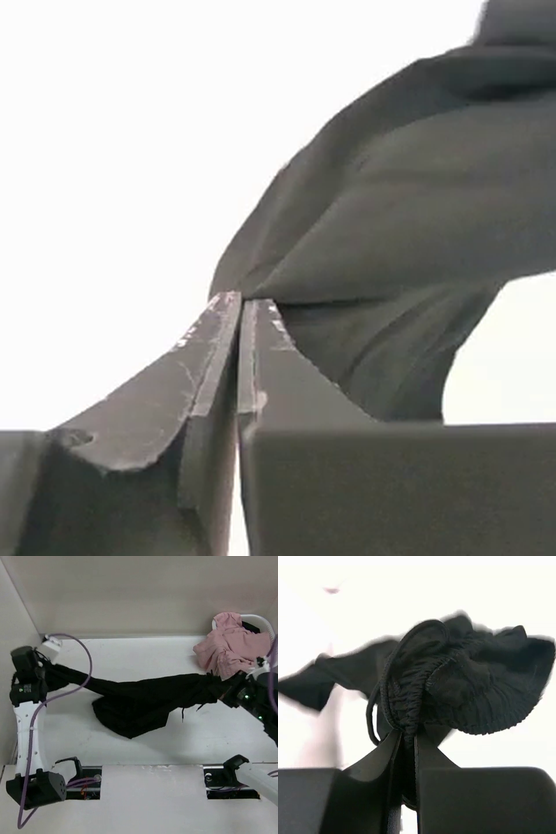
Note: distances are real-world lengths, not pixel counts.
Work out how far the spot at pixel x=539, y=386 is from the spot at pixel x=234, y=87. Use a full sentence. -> The Euclidean distance from the spot at pixel x=539, y=386 to the spot at pixel x=234, y=87 measures 10.4 in.
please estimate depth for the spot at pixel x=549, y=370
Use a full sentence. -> The image puts the spot at pixel x=549, y=370 at a depth of 14.8 in.
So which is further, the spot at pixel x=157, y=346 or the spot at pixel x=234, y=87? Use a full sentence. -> Seen from the camera, of the spot at pixel x=157, y=346 and the spot at pixel x=234, y=87 the further one is the spot at pixel x=234, y=87.
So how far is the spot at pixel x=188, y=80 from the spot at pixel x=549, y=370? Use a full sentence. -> The real-world distance between the spot at pixel x=188, y=80 and the spot at pixel x=549, y=370 is approximately 10.6 in.
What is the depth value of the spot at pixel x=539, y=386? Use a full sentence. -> From where the picture was taken, the spot at pixel x=539, y=386 is about 14.9 in away.
